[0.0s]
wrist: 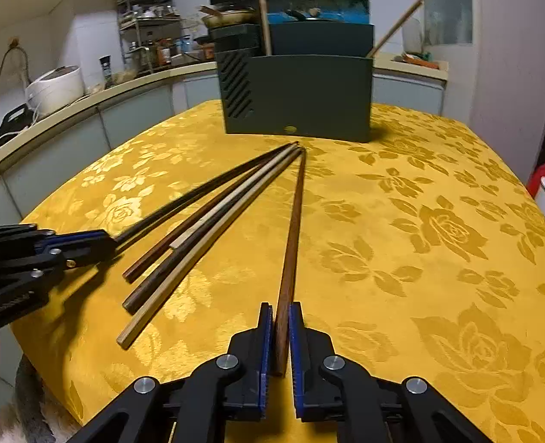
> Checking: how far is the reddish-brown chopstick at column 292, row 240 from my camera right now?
6.8 in
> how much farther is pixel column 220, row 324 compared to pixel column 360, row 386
2.7 in
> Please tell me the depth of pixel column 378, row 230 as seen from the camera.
7.0 in
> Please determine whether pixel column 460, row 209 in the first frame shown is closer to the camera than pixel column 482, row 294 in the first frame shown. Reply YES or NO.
NO
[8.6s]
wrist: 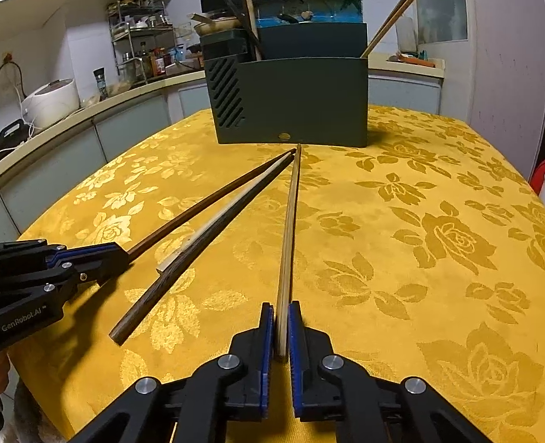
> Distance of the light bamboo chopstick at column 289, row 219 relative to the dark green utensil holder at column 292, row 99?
7.2 in
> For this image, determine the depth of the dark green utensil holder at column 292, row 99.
11.8 in
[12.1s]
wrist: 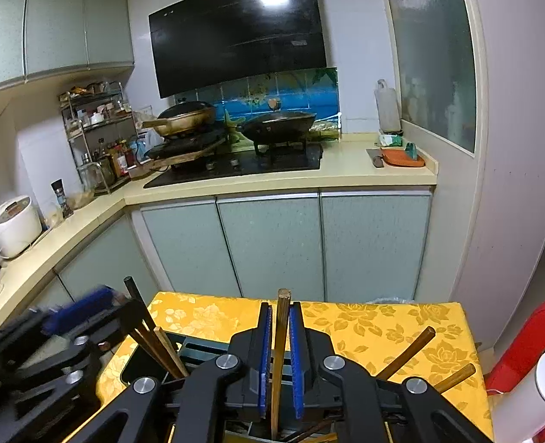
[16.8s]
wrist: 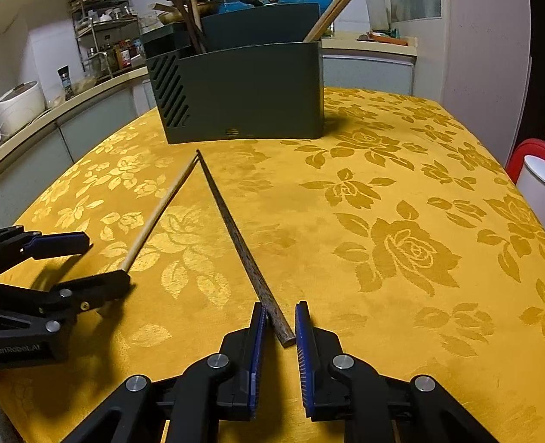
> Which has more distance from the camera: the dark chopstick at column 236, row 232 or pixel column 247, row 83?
pixel column 247, row 83
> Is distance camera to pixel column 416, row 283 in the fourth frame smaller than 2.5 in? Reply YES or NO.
NO
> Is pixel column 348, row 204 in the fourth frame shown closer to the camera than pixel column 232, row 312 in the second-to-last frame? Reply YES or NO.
YES
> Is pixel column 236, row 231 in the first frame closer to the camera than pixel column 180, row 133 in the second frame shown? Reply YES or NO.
YES
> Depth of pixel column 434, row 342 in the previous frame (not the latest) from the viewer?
13.5 in
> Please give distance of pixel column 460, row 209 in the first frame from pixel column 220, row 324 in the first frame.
8.6 in
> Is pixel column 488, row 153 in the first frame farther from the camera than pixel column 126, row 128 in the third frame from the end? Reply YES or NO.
NO
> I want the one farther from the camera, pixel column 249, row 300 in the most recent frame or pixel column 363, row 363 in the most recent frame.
pixel column 249, row 300 in the most recent frame
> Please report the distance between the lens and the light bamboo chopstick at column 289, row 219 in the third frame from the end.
7.7 in
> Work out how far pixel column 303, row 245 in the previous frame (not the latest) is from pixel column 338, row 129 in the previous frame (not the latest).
26.3 in
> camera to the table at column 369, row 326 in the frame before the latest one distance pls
16.1 in
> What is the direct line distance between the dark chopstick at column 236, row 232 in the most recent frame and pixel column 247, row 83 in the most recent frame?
7.1 in
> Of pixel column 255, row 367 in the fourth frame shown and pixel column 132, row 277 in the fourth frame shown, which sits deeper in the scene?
pixel column 132, row 277 in the fourth frame shown
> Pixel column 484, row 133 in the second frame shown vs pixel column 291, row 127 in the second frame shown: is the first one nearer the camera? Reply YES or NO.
NO
